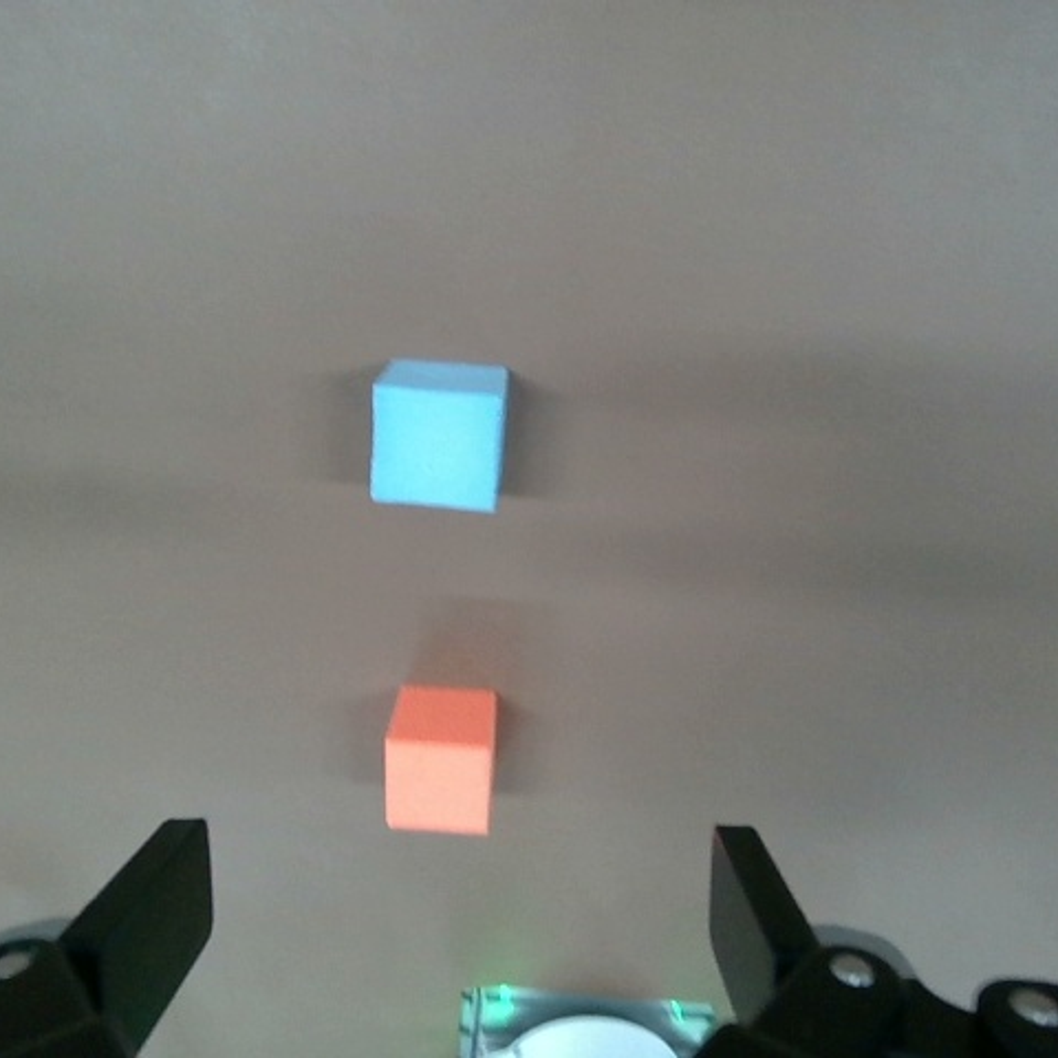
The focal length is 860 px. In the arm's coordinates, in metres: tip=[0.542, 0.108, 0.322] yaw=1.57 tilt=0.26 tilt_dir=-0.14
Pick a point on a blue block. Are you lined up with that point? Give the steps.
Blue block: pixel (439, 413)
Spot straight below the gripper: (520, 419)
Offset right in the image ≈ -0.037 m
Offset up in the image ≈ 0.018 m
Image right, in the arm's axes = (cos(yaw), sin(yaw)) = (cos(1.57), sin(1.57)) = (0.001, 1.000)
Image up, in the arm's axes = (-sin(yaw), cos(yaw)) = (-1.000, 0.001)
Move = offset right × image right + offset up × image up = -0.037 × (0.001, 1.000) + 0.018 × (-1.000, 0.001) = (-0.018, -0.037) m
New position = tip + move = (0.542, 0.108) + (-0.018, -0.037) = (0.524, 0.071) m
Length of the move = √((-0.018)² + (-0.037)²) = 0.041 m
Lined up (within 0.02 m)? 0.041 ≥ 0.02, so no
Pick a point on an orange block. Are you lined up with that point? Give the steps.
Orange block: pixel (439, 750)
Spot straight below the gripper: (520, 419)
Offset right in the image ≈ -0.048 m
Offset up in the image ≈ -0.181 m
Image right, in the arm's axes = (cos(yaw), sin(yaw)) = (cos(1.57), sin(1.57)) = (0.001, 1.000)
Image up, in the arm's axes = (-sin(yaw), cos(yaw)) = (-1.000, 0.001)
Move = offset right × image right + offset up × image up = -0.048 × (0.001, 1.000) + (-0.181) × (-1.000, 0.001) = (0.181, -0.048) m
New position = tip + move = (0.542, 0.108) + (0.181, -0.048) = (0.723, 0.060) m
Length of the move = √(0.181² + (-0.048)²) = 0.187 m
Lined up (within 0.02 m)? 0.187 ≥ 0.02, so no
